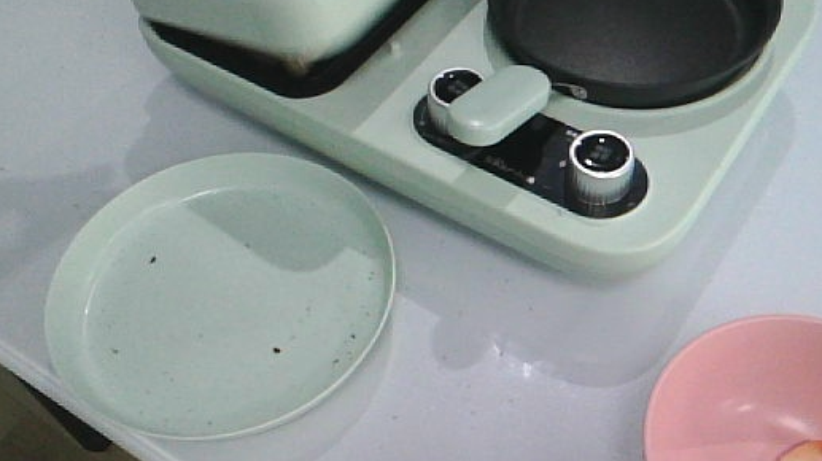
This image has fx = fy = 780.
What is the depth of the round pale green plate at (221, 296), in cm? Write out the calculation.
Real size ≈ 18.5 cm
Edges: (44, 318), (394, 274)
Size in pixels = √((394 - 44)² + (318 - 274)²) = 353 px
Distance from the camera = focal length × real size / size in pixels = 780 × 18.5 / 353 = 40.9 cm
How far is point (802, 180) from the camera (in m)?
0.48
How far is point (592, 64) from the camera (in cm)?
44.8
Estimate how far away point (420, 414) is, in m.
0.40
